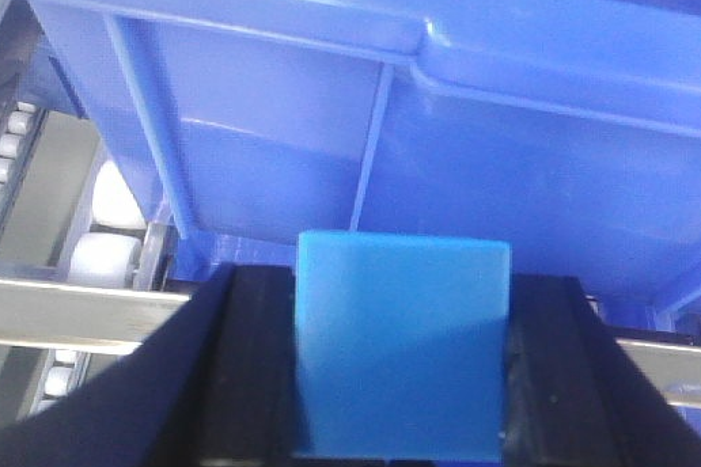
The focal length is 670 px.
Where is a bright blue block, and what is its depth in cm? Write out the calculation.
Location: (402, 314)
Edges: (399, 458), (404, 237)
Apparent size = √((404 - 399)² + (458 - 237)²) = 221 px
Real size ≈ 3.4 cm
Distance from the camera = focal length · real size / apparent size = 670 · 3.4 / 221 = 10.3 cm
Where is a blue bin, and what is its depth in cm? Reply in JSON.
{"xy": [568, 69], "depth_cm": 14.1}
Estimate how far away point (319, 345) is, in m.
0.103
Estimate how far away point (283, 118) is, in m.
0.204
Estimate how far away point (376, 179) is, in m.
0.224
